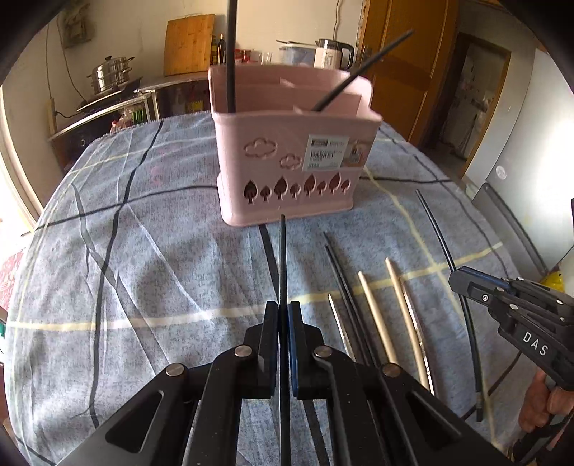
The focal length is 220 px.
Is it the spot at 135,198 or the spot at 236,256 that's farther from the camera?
the spot at 135,198
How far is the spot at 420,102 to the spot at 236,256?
about 1829 mm
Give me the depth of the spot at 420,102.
about 1145 mm
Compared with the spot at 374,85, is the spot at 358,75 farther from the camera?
no
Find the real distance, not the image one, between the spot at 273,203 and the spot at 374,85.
about 1434 mm
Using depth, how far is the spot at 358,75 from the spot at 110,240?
about 271 mm
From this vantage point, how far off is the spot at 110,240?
about 179 mm
